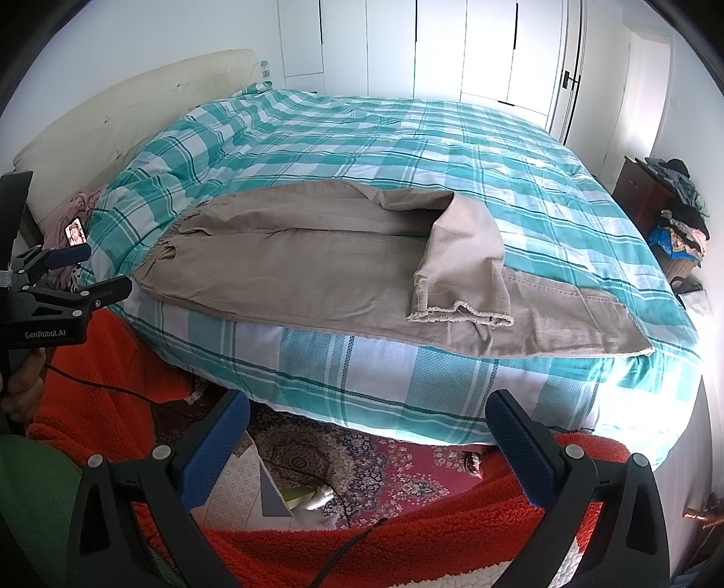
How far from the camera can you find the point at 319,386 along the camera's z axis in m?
0.334

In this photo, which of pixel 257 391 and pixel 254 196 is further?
pixel 254 196

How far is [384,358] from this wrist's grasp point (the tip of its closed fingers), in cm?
18.0

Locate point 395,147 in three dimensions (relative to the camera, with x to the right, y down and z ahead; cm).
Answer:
(9.2, -51.0, 76.7)

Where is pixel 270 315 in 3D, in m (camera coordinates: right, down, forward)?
(-0.118, 0.007, 0.336)

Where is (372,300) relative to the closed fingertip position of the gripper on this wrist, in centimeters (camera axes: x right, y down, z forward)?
(0.7, -4.9, 19.8)

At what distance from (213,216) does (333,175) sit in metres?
0.318

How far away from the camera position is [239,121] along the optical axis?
84.6 cm

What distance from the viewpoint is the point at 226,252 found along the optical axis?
429mm

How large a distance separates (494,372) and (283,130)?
1.133 m

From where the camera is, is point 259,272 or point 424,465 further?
point 424,465

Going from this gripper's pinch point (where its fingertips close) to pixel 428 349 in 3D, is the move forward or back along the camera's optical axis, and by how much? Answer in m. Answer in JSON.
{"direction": "forward", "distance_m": 0.167}

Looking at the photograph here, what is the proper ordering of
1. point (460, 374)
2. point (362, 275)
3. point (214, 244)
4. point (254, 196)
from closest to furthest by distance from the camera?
1. point (460, 374)
2. point (362, 275)
3. point (214, 244)
4. point (254, 196)

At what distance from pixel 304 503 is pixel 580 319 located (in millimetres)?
634

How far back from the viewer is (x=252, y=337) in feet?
1.139

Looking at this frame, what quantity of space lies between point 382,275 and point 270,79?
8.189 feet

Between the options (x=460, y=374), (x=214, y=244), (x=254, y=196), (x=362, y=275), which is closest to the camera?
(x=460, y=374)

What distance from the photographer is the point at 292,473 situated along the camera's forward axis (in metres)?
0.577

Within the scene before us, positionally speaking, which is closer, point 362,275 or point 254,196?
point 362,275

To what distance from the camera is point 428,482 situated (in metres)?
0.554

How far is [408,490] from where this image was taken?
54.5 centimetres

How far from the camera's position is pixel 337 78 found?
1.728m

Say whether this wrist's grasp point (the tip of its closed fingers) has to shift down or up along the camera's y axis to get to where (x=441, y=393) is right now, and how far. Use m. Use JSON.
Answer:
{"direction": "down", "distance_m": 0.057}

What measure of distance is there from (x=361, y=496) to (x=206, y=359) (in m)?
0.453

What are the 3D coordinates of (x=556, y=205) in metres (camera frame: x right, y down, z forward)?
(0.505, -0.280, 0.578)

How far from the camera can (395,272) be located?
355mm

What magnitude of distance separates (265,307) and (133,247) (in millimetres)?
440
